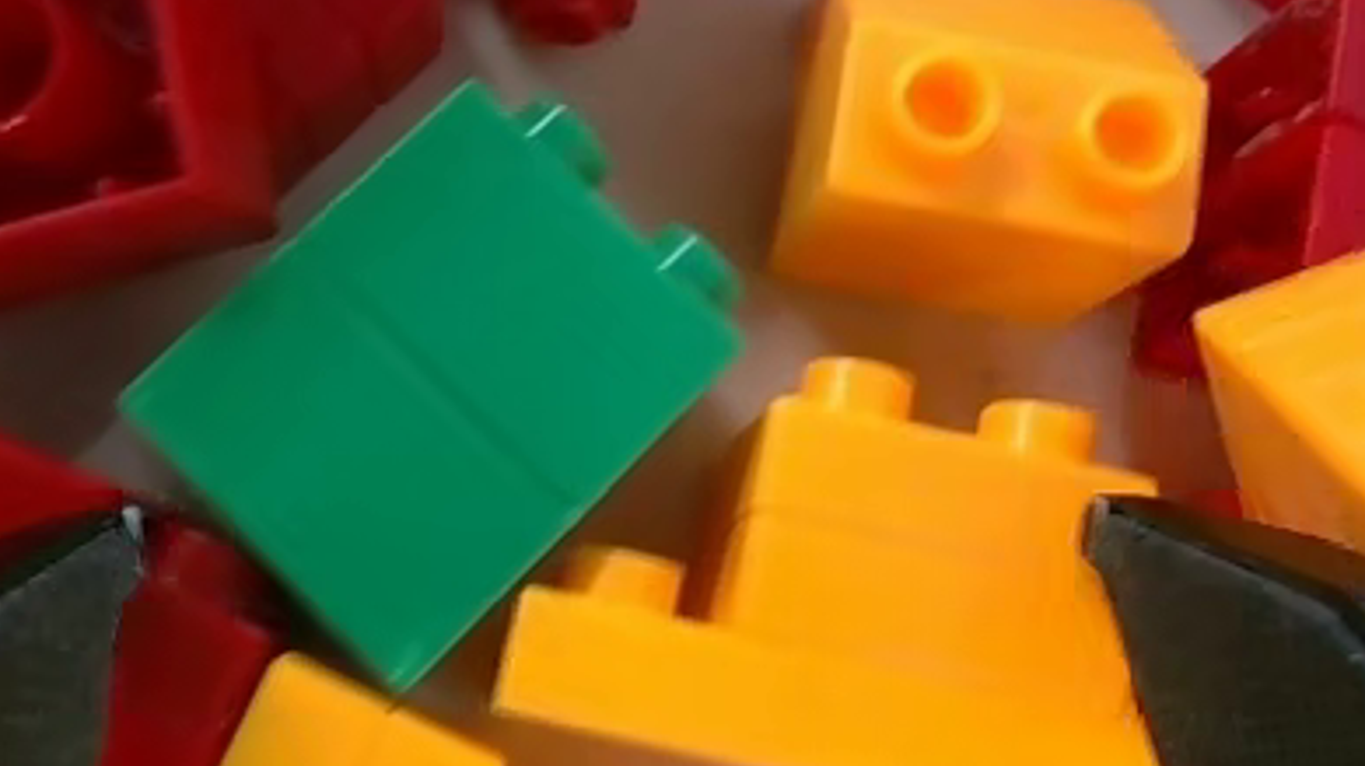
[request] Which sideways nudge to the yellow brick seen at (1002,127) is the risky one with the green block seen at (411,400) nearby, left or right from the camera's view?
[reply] Left.
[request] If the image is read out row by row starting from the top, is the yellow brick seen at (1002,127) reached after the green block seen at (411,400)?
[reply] No.
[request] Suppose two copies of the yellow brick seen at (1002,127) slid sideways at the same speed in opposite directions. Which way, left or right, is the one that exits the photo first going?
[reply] Right.
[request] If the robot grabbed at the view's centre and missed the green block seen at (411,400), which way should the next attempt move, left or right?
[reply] Left.
